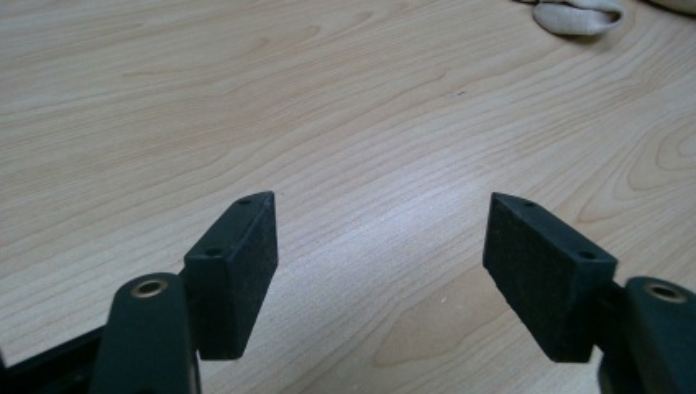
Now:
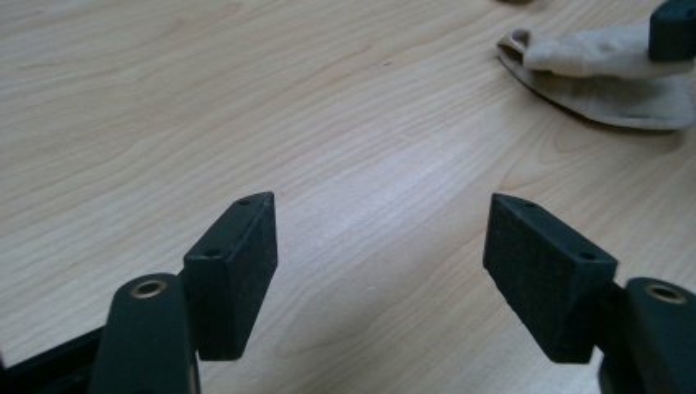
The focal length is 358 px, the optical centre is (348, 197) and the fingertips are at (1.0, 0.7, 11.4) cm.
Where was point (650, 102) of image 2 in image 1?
out of view
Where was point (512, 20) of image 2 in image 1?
[579, 58]
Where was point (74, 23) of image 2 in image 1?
[170, 36]
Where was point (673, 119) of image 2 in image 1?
out of view
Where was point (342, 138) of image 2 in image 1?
[424, 161]
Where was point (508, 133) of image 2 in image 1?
[582, 168]
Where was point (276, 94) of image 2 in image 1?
[359, 114]
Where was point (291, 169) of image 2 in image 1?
[378, 187]
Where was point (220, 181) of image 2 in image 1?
[311, 193]
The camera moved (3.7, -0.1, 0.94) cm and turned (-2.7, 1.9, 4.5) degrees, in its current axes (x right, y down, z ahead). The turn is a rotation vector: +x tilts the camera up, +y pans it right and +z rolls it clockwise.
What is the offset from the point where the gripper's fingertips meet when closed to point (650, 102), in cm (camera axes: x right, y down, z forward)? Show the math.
In image 1: out of view, so can't triangulate
Estimated depth ≈ 20.4 cm
Right of the camera ≈ 17.5 cm
Down from the camera ≈ -5.5 cm
From the fingertips = (right, down, depth) - fingertips = (17.5, -5.5, 20.4) - (1.0, 0.7, 11.4) = (16.5, -6.2, 9.0) cm
Between the fingers? no
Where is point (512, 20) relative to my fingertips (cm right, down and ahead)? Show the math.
In image 1: (579, 58)
Lens distortion: small
With the camera's turn undone = (579, 58) rotated by (2.7, -1.9, -4.5) degrees = (555, 24)
Shift in x = 555 - 512 = 43 px
Pixels from centre = 555 - 348 = 207 px
Depth = (focal length · move right - pixels from centre · move ahead) / shift = (358 · 3.7 - 207 · 0.94) / 43 = (1324.6 - 194.58) / 43 = 1130.02 / 43 = 26.3 cm
Right of the camera ≈ 12.2 cm
Down from the camera ≈ -13.2 cm
From the fingertips = (right, down, depth) - fingertips = (12.2, -13.2, 26.3) - (1.0, 0.7, 11.4) = (11.2, -13.9, 14.9) cm
Between the fingers? no
